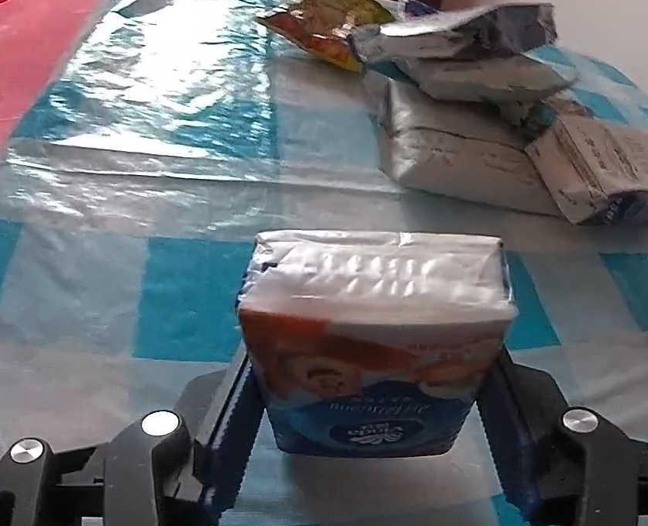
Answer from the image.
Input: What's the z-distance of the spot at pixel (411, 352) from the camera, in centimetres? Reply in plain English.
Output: From the lens, the spot at pixel (411, 352) is about 8.9 centimetres away.
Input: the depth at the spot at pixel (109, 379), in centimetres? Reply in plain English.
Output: The distance from the camera to the spot at pixel (109, 379) is 14.1 centimetres.
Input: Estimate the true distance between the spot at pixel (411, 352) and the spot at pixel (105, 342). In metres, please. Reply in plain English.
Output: The actual distance between the spot at pixel (411, 352) and the spot at pixel (105, 342) is close to 0.109 metres.
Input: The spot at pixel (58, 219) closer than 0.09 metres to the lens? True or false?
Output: False.
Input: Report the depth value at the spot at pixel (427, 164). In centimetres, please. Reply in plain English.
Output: The depth of the spot at pixel (427, 164) is 21.6 centimetres.
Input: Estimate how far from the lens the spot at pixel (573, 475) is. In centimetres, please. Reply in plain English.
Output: Along the camera's viewing axis, the spot at pixel (573, 475) is 6.7 centimetres out.
